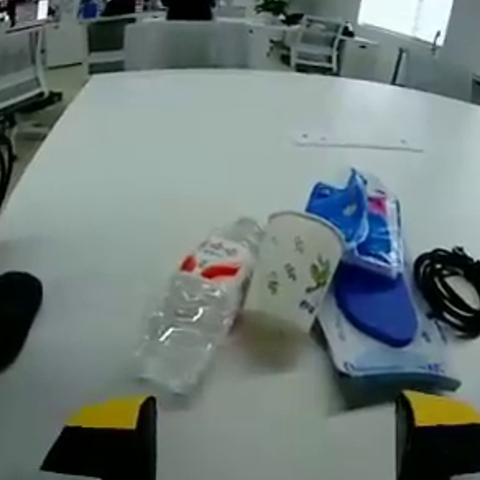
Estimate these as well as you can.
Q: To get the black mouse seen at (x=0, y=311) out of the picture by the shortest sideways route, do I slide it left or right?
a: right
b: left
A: b
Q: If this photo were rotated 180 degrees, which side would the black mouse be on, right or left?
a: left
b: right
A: b
